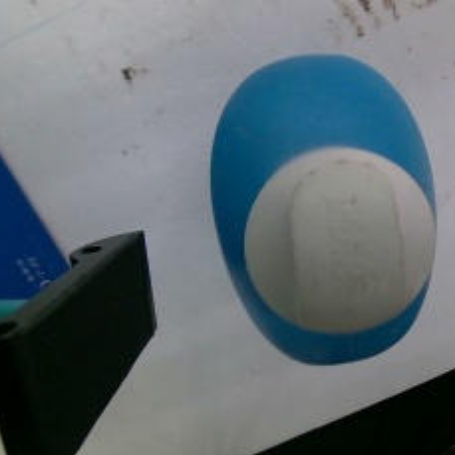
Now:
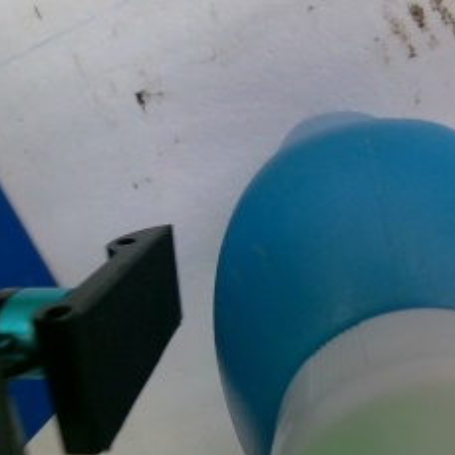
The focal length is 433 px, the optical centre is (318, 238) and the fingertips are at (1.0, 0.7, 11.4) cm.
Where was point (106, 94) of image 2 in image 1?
[96, 71]
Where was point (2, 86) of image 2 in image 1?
[1, 65]
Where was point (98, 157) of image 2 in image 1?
[90, 128]
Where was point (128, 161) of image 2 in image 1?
[117, 131]
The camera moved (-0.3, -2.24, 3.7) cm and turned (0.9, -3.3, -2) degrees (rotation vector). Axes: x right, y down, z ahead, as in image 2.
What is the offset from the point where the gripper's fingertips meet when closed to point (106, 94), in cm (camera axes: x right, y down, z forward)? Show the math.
In image 1: (96, 71)
Lens distortion: small
With the camera's turn undone = (96, 71) rotated by (-0.9, 3.3, 2) degrees = (133, 76)
Disparity in x = 133 − 106 = 27 px
Pixels from centre = 133 − 318 = -185 px
Depth = (focal length × move right − pixels from centre × move ahead) ÷ disparity = (433 × (-0.3) − (-185) × 3.7) ÷ 27 = (-129.9 − (-684.5)) ÷ 27 = 554.6 ÷ 27 = 20.5 cm
Right of the camera = (x − centre x) × depth ÷ focal length = (106 − 318) × 20.5 ÷ 433 = -10.0 cm
Down from the camera = (y − centre y) × depth ÷ focal length = (94 − 238) × 20.5 ÷ 433 = -6.8 cm
From the fingertips = (right, down, depth) − fingertips = (-10.0, -6.8, 20.5) − (1.0, 0.7, 11.4) = (-11.0, -7.5, 9.1) cm
Is that point where the fingertips would close? no
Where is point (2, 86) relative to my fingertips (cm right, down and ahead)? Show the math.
In image 1: (1, 65)
Lens distortion: small
With the camera's turn undone = (1, 65) rotated by (-0.9, 3.3, 2) degrees = (45, 69)
Disparity in x = 45 − 2 = 43 px
Pixels from centre = 45 − 318 = -273 px
Depth = (focal length × move right − pixels from centre × move ahead) ÷ disparity = (433 × (-0.3) − (-273) × 3.7) ÷ 43 = (-129.9 − (-1010.1)) ÷ 43 = 880.2 ÷ 43 = 20.5 cm
Right of the camera ≈ -15.1 cm
Down from the camera ≈ -7.3 cm
From the fingertips = (right, down, depth) − fingertips = (-15.1, -7.3, 20.5) − (1.0, 0.7, 11.4) = (-16.1, -8.0, 9.1) cm
Is that point where the fingertips would close? no
